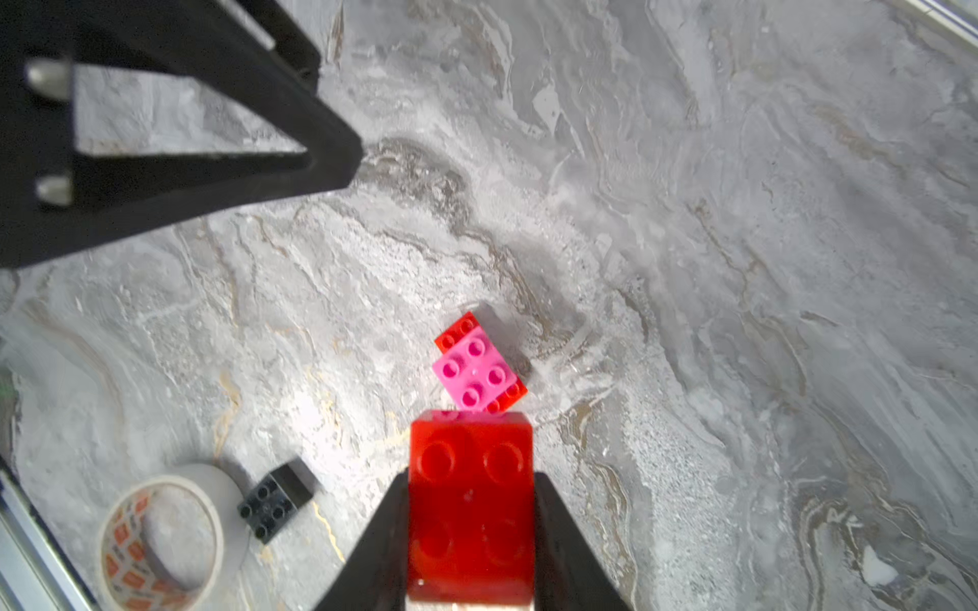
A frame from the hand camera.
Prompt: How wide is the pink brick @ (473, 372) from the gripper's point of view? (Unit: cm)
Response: 3.8

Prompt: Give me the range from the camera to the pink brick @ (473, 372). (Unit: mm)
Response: 208

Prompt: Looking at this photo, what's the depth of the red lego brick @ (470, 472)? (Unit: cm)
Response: 8.6

